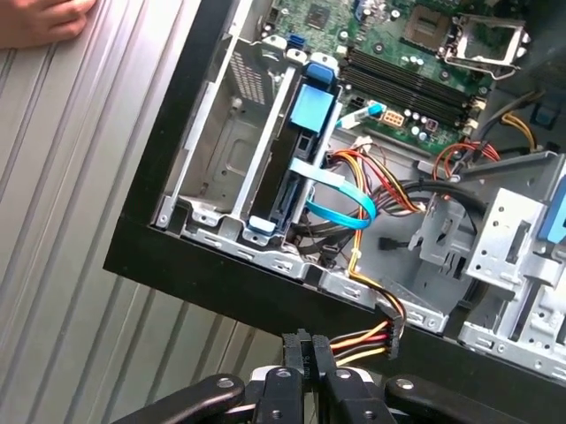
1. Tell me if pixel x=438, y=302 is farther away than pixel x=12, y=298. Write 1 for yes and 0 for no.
0
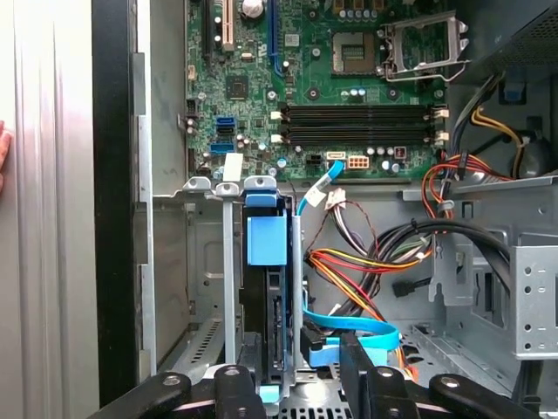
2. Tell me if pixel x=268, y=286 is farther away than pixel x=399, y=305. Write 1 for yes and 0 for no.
0
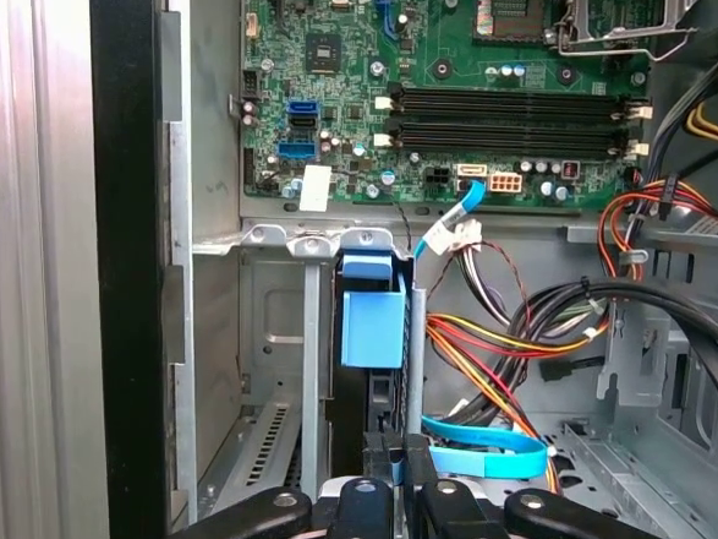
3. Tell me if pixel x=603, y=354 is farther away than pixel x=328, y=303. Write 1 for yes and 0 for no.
1
